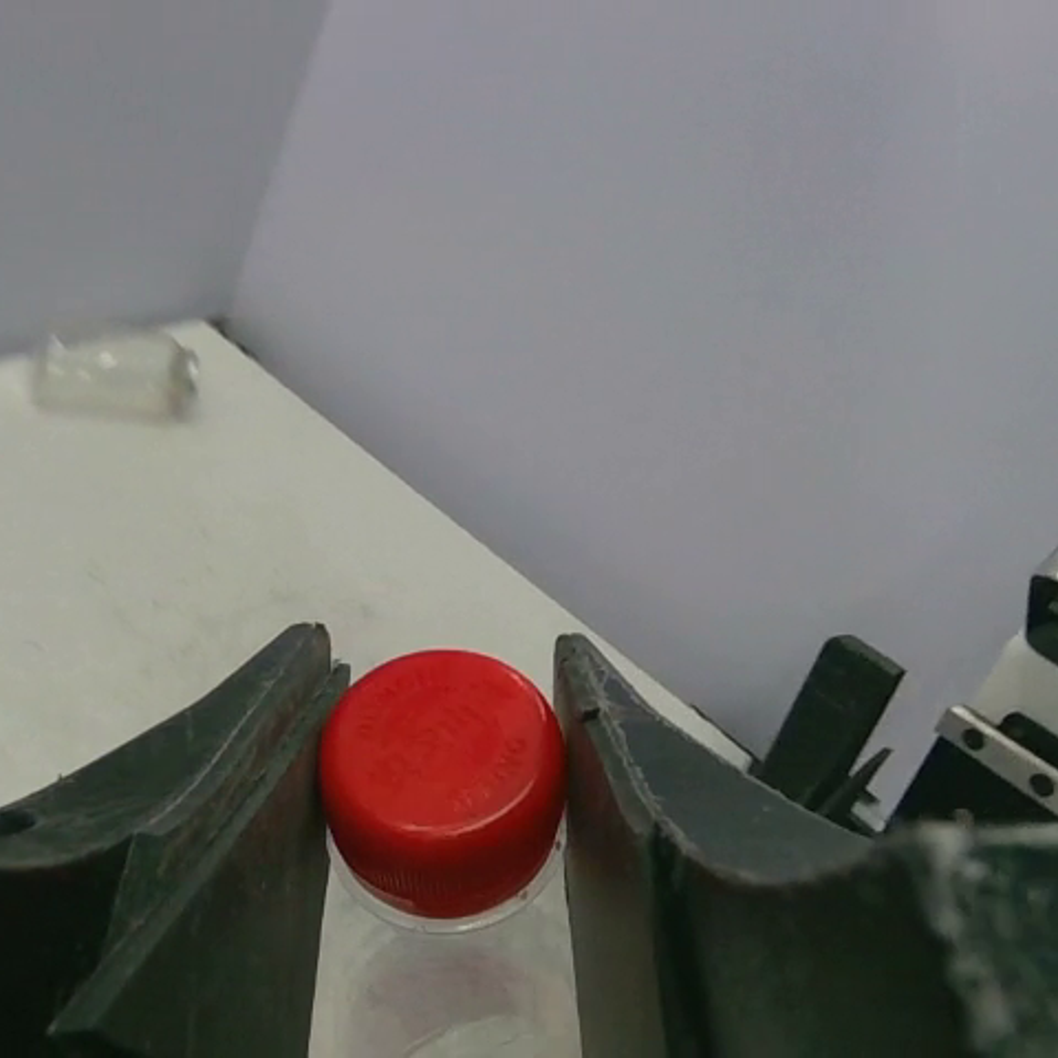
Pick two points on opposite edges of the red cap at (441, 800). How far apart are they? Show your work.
Real size ≈ 3.2 cm
Opposite edges: (441, 651), (441, 918)
Size in the image = 918 - 651 = 267 px
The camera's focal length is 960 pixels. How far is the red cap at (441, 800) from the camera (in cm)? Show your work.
Depth = focal length · real size / size in the image = 960 · 3.2 / 267 = 11.5 cm
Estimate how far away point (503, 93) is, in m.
0.83
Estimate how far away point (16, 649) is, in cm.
60.5
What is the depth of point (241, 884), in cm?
8.5
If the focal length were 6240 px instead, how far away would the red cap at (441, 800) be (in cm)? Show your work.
Depth = focal length · real size / size in the image = 6240 · 3.2 / 267 = 74.8 cm
